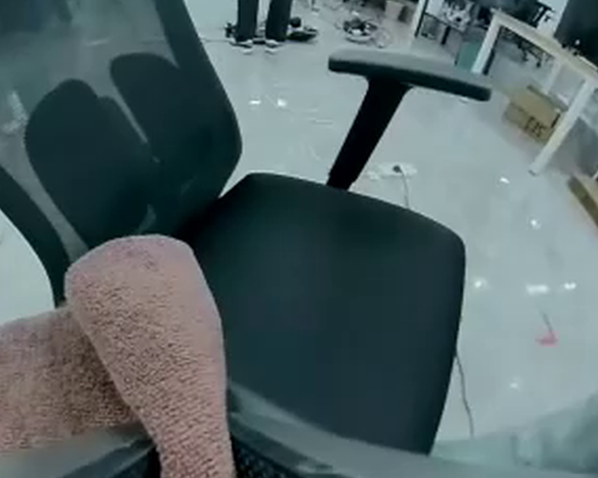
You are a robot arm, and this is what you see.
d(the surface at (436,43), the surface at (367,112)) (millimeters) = 4543
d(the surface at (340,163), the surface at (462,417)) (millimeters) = 862
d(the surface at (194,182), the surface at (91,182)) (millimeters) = 220
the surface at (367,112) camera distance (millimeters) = 542
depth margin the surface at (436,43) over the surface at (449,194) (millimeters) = 2364
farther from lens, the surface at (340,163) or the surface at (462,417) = surface at (462,417)
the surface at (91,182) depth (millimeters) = 364
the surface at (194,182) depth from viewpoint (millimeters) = 566
